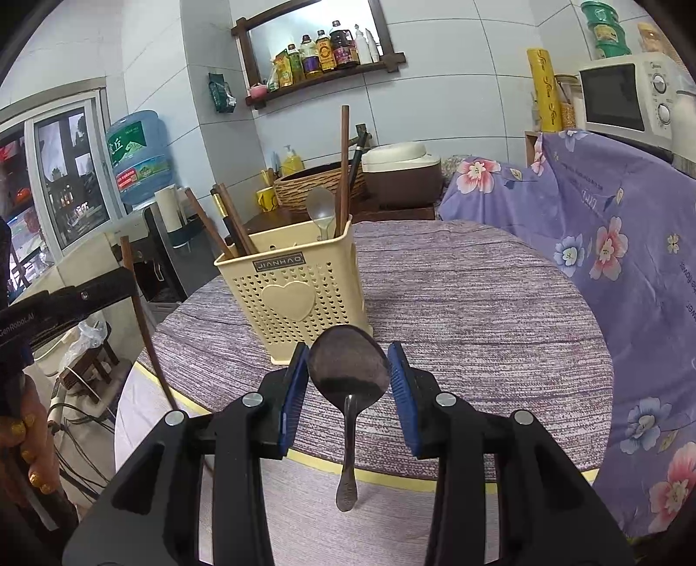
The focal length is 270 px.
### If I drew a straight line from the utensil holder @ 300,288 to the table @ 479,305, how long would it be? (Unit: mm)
It comes to 236 millimeters.

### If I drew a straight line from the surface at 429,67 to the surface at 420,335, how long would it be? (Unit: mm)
It comes to 1137 millimeters.

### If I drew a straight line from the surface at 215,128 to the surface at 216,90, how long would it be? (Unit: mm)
It comes to 178 millimeters.

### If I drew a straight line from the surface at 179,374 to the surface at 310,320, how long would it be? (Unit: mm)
It comes to 252 millimeters.

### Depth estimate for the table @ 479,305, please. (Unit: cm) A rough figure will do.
Roughly 33 centimeters from the viewpoint.

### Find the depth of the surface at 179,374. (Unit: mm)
Its depth is about 336 millimeters.

